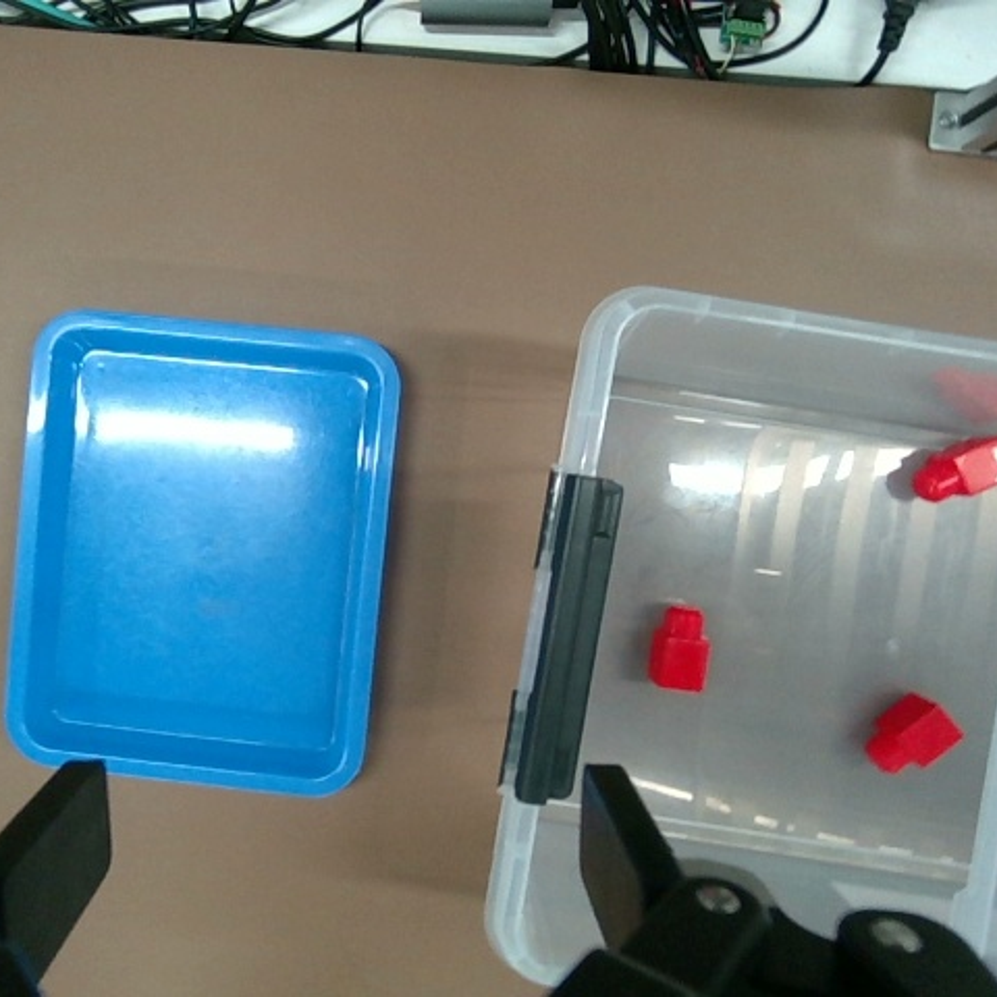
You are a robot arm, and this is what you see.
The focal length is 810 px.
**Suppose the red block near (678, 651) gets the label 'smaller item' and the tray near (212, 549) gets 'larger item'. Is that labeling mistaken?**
no

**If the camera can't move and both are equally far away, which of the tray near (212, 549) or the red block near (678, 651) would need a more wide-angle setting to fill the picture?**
the tray

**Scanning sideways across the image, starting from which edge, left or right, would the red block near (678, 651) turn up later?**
left

